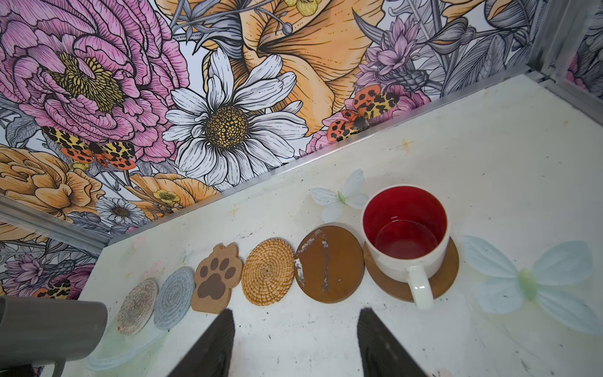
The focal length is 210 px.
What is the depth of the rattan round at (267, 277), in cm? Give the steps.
True size: about 10.8 cm
Endpoints: (267, 239), (268, 305)
Size in the image = sqrt((268 - 267)^2 + (305 - 239)^2) = 66 px
Distance = focal length * true size / size in the image = 210 * 10.8 / 66 = 34.4 cm
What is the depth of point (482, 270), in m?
0.245
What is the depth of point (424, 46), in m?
0.352
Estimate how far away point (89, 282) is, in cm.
61.1
